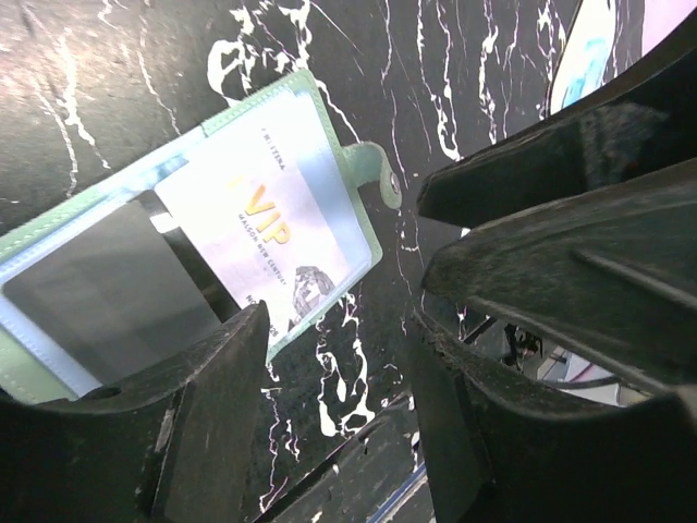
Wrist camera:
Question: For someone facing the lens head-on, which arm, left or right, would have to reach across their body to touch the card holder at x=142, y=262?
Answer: left

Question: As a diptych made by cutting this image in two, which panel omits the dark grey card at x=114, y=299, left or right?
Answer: right

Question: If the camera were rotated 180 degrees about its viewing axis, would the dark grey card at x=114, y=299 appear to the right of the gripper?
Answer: yes

